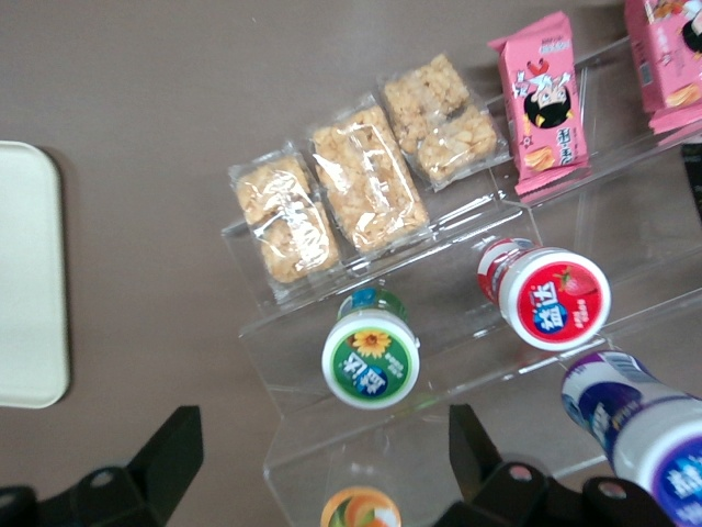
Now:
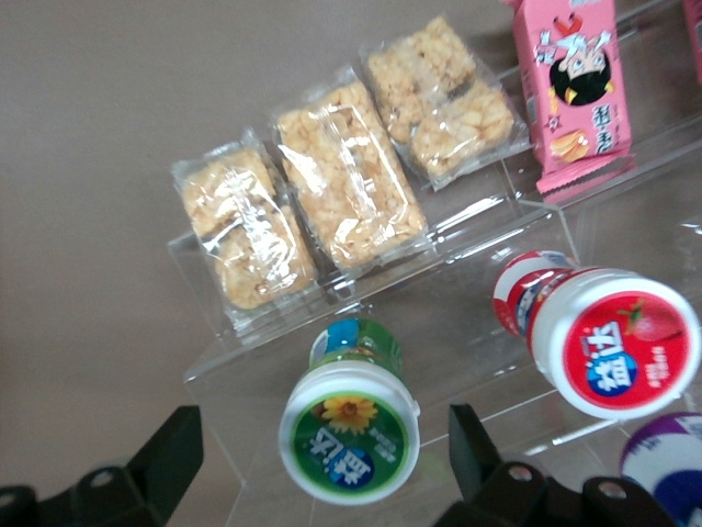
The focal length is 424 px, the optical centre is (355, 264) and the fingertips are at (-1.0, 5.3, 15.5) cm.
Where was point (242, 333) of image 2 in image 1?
[281, 301]
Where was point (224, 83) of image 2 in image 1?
[268, 103]
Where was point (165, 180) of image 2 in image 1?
[219, 180]
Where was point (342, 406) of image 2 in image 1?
[366, 337]
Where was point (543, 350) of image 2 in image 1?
[505, 303]
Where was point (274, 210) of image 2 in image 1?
[309, 205]
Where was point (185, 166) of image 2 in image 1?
[239, 169]
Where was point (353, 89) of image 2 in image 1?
[373, 112]
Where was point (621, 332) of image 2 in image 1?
[556, 289]
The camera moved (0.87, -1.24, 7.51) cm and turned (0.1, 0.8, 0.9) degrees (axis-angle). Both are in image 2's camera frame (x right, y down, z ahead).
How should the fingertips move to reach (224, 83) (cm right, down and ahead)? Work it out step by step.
Match in image 1: (268, 103)
Lens distortion: small
Without the rotation = (268, 103) rotated by (-0.1, -0.8, -0.9) degrees = (259, 105)
Shift in x = 259 − 224 = 35 px
Pixels from centre = 259 − 355 = -96 px
Depth = (focal length × move right − pixels from centre × move ahead) ÷ shift = (424 × 0.87 − (-96) × 7.51) ÷ 35 = (368.88 − (-720.96)) ÷ 35 = 1089.84 ÷ 35 = 31.1 cm
Right of the camera = (x − centre x) × depth ÷ focal length = (224 − 355) × 31.1 ÷ 424 = -9.6 cm
Down from the camera = (y − centre y) × depth ÷ focal length = (83 − 264) × 31.1 ÷ 424 = -13.3 cm
Offset = (right, down, depth) − fingertips = (-9.6, -13.3, 31.1) − (-1.0, 5.3, 15.5) = (-8.6, -18.6, 15.6) cm
Between the fingers? no
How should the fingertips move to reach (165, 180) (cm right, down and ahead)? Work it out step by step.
Match in image 1: (219, 180)
Lens distortion: small
Without the rotation = (219, 180) rotated by (-0.1, -0.8, -0.9) degrees = (211, 183)
Shift in x = 211 − 165 = 46 px
Pixels from centre = 211 − 355 = -144 px
Depth = (focal length × move right − pixels from centre × move ahead) ÷ shift = (424 × 0.87 − (-144) × 7.51) ÷ 46 = (368.88 − (-1081.44)) ÷ 46 = 1450.32 ÷ 46 = 31.5 cm
Right of the camera ≈ -14.3 cm
Down from the camera ≈ -6.3 cm
Offset = (right, down, depth) − fingertips = (-14.3, -6.3, 31.5) − (-1.0, 5.3, 15.5) = (-13.3, -11.6, 16.0) cm
Between the fingers? no
